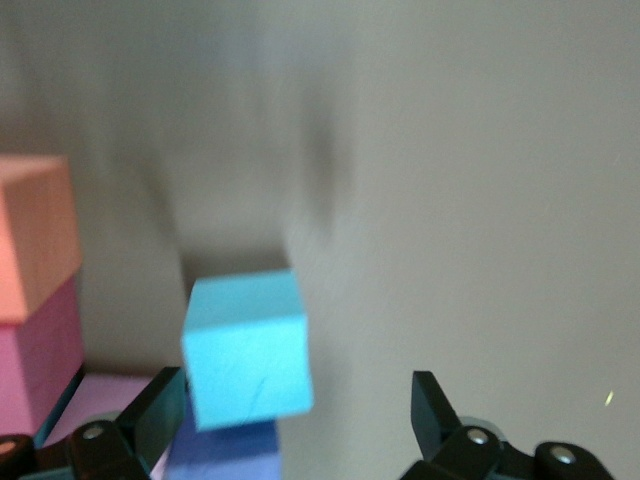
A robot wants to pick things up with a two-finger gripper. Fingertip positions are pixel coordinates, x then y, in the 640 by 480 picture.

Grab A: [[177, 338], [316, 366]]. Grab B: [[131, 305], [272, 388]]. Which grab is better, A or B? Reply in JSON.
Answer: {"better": "A", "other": "slips"}

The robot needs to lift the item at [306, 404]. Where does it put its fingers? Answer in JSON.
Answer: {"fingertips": [[177, 349], [320, 330]]}

